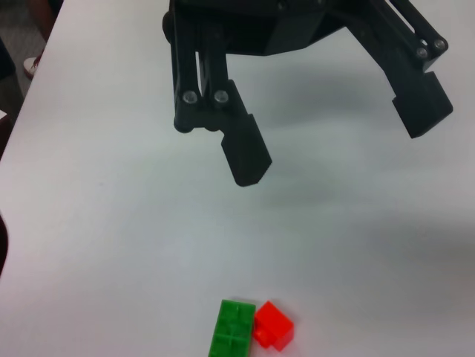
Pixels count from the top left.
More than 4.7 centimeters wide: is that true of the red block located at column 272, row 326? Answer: Nope
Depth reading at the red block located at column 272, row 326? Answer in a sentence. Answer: Its depth is about 19.9 centimeters.
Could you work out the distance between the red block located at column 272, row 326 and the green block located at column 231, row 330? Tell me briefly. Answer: Estimated: 1.8 centimeters.
